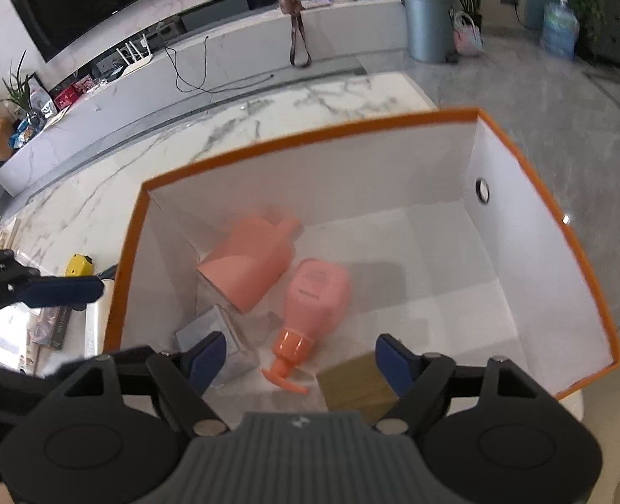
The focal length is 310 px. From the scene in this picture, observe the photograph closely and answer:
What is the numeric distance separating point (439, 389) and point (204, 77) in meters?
1.74

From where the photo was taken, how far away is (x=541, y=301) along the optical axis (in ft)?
0.57

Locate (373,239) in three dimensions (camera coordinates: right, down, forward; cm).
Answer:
(5.9, -1.2, 28.6)

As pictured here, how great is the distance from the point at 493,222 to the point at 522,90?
1380mm

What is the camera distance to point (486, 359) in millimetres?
208

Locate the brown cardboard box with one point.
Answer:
[351, 387]

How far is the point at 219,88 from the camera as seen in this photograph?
1445 millimetres

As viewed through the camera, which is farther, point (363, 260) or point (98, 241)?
point (98, 241)

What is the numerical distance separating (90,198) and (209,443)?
564 millimetres

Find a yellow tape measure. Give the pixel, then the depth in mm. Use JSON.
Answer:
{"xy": [78, 266], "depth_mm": 333}

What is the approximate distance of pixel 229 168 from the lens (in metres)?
0.23

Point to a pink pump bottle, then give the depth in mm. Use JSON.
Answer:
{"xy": [315, 296], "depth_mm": 219}

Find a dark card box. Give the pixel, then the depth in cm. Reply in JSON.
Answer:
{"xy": [53, 321], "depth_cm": 28.6}

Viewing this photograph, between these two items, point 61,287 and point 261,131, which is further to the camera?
point 261,131

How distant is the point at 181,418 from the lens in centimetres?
6.1

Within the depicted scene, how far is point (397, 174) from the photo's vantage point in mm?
257

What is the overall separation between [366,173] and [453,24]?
1.49m

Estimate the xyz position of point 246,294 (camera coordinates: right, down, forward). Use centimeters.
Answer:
(-4.9, 3.3, 23.7)

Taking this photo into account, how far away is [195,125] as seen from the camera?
485 millimetres

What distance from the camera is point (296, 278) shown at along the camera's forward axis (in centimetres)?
23.1

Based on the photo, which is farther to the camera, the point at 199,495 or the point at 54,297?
the point at 54,297
